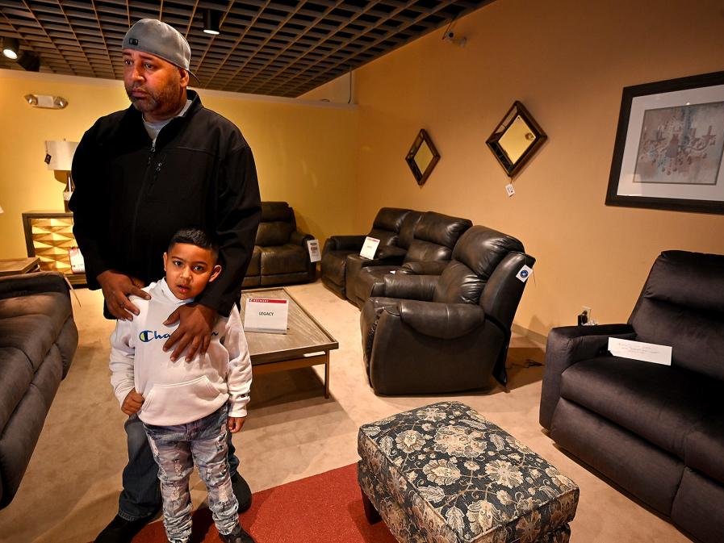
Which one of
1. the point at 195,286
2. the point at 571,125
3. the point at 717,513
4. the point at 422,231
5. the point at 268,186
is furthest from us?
the point at 268,186

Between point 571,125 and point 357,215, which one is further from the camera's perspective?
point 357,215

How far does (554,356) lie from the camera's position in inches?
80.3

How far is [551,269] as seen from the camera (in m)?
3.24

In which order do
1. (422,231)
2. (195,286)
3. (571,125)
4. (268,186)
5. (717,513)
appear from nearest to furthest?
(195,286), (717,513), (571,125), (422,231), (268,186)

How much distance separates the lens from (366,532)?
1.52m

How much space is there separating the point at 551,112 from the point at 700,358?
2.00 metres

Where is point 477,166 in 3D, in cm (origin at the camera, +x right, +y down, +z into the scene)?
(105, -96, 383)

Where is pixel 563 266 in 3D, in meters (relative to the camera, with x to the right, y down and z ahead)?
(1.51, -0.04, 3.14)

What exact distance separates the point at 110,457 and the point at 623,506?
2.22 metres

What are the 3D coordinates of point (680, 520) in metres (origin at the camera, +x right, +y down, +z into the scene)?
(1.17, 0.92, 1.55)

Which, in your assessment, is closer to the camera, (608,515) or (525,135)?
(608,515)

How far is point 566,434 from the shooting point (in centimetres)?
196

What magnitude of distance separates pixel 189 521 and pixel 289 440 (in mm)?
742

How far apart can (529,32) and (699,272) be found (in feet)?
7.29

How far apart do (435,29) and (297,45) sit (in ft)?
5.08

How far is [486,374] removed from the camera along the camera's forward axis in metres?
2.54

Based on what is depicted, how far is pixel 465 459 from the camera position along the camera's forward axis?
4.33 feet

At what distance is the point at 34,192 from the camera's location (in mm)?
4540

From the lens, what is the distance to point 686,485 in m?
1.53

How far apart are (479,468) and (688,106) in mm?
2381

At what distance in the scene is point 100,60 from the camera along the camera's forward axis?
5514 millimetres

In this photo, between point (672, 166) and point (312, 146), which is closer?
point (672, 166)
